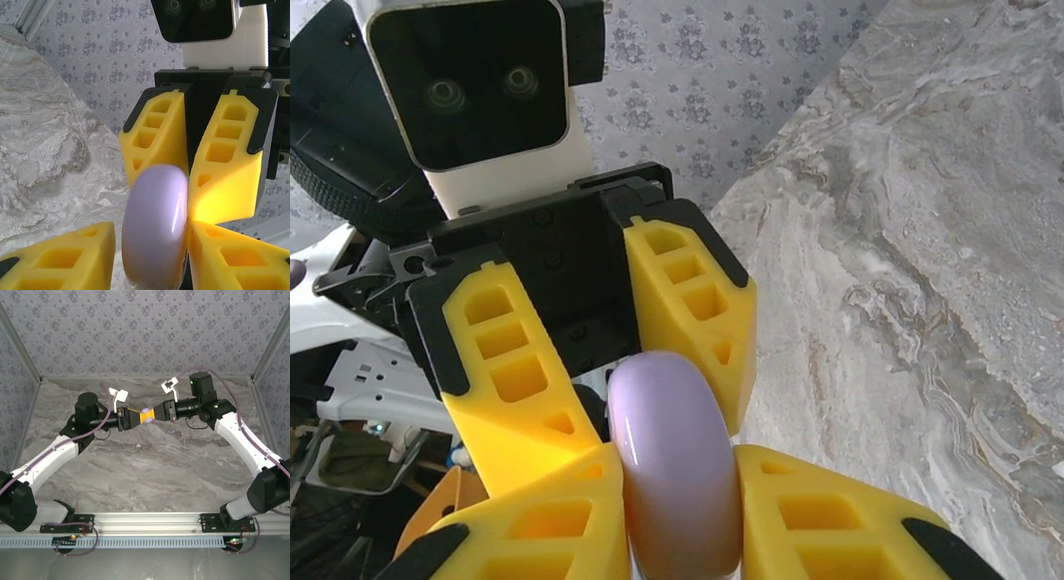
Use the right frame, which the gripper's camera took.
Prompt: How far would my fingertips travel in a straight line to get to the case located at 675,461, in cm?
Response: Estimated at 1.8 cm.

